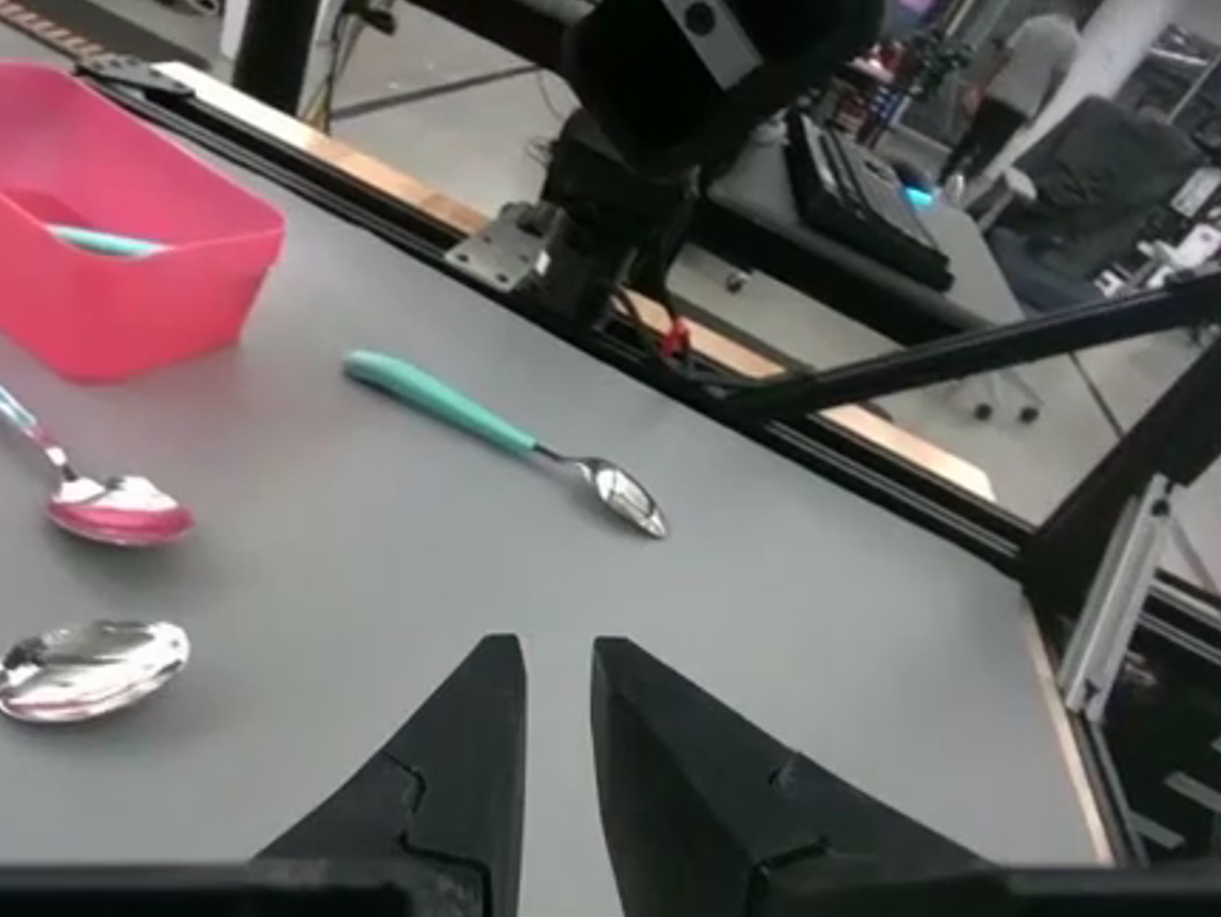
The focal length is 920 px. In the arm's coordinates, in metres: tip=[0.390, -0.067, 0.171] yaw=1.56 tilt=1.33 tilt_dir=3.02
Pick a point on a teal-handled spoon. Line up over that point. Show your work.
Teal-handled spoon: pixel (376, 367)
Spot straight below the gripper: below the picture
Offset right in the picture ≈ -0.006 m
Offset up in the picture ≈ 0.366 m
Picture right, in the arm's axes = (cos(yaw), sin(yaw)) = (cos(1.56), sin(1.56)) = (0.011, 1.000)
Picture up, in the arm's axes = (-sin(yaw), cos(yaw)) = (-1.000, 0.011)
Move = offset right · picture right + offset up · picture up = -0.006 · (0.011, 1.000) + 0.366 · (-1.000, 0.011) = (-0.366, -0.002) m
New position = tip + move = (0.390, -0.067) + (-0.366, -0.002) = (0.024, -0.069) m
Length of the move = √((-0.366)² + (-0.002)²) = 0.366 m
Lined up before the move (within 0.02 m)? 0.366 ≥ 0.02, so no
